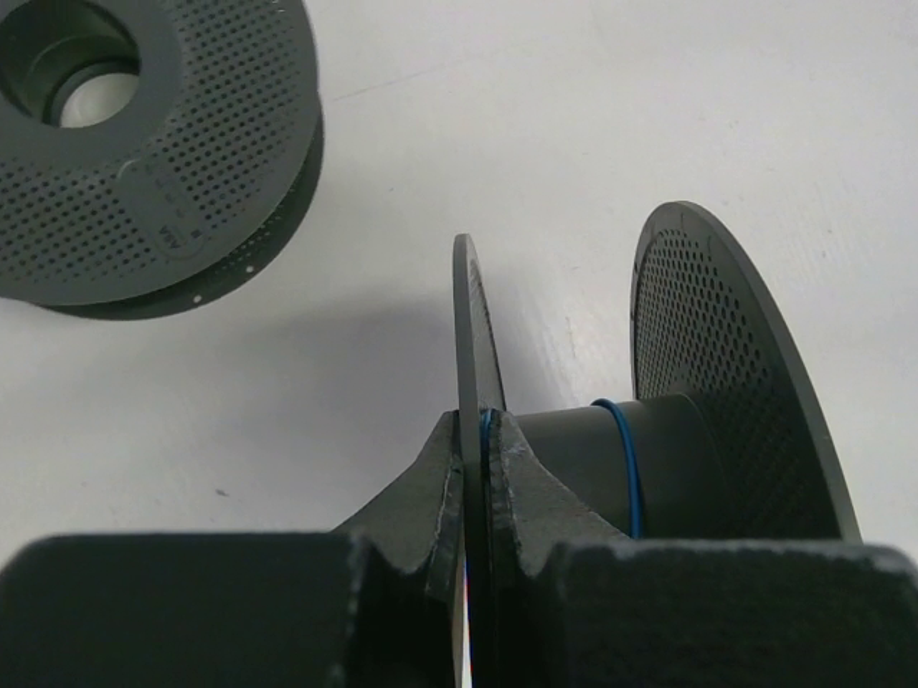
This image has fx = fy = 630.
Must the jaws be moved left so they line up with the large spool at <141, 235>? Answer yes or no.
yes
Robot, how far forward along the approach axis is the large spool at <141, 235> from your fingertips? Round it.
The large spool at <141, 235> is 11cm ahead.
